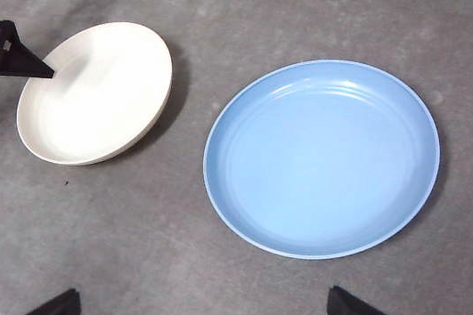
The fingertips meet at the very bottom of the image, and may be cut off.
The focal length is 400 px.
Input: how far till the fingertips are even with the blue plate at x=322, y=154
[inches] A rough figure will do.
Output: Approximately 10 inches.
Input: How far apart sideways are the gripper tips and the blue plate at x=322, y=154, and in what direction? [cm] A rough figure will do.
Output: Right: 11 centimeters.
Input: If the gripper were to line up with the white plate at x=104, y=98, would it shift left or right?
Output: Left.
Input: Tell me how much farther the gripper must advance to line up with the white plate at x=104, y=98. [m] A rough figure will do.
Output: Approximately 0.40 meters.
